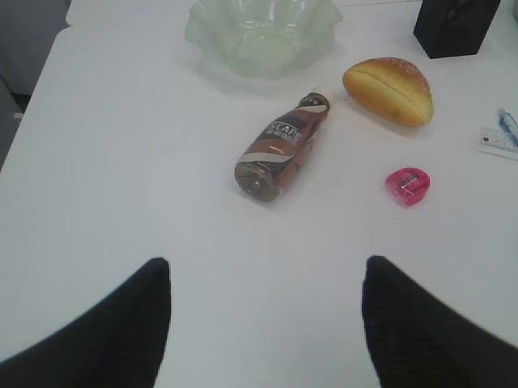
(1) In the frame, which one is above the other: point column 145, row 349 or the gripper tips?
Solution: the gripper tips
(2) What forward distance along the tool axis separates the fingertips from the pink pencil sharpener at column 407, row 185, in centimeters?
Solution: 28.7 cm
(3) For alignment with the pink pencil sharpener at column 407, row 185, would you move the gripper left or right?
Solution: right
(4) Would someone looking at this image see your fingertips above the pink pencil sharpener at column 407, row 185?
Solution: no
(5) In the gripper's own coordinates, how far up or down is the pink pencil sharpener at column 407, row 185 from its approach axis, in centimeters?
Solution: down by 8.1 cm
